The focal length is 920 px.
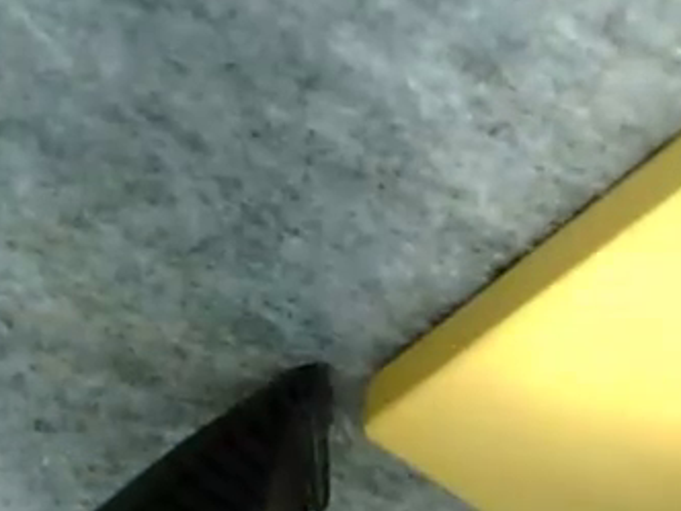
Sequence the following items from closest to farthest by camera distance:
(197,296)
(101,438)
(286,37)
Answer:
(286,37) < (197,296) < (101,438)

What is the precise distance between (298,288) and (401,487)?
36mm

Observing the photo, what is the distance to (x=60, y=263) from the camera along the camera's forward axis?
0.365 feet

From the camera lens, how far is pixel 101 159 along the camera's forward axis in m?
0.101

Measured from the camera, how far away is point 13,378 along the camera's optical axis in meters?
0.126

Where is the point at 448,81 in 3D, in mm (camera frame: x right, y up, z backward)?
(10, 16, -87)

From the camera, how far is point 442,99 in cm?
8.8

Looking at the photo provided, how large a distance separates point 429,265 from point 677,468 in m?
0.035

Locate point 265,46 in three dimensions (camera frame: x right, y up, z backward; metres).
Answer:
(-0.007, 0.020, -0.088)

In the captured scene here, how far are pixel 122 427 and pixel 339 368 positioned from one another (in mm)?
35

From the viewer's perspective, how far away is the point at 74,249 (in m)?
0.110

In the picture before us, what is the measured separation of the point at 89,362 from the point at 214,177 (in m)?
0.037

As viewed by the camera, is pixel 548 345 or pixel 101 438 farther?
pixel 101 438

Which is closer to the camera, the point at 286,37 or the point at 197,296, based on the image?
the point at 286,37

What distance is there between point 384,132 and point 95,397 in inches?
2.33

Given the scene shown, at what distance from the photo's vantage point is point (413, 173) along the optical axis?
0.094 m

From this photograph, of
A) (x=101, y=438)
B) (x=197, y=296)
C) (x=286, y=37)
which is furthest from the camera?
(x=101, y=438)

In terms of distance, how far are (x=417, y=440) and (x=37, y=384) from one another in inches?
2.13

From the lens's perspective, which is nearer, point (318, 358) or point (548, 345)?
point (548, 345)

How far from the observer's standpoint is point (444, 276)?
102mm

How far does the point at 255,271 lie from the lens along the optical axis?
0.107m

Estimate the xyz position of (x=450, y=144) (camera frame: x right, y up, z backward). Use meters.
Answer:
(0.011, 0.011, -0.091)

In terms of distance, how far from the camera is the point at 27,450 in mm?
136
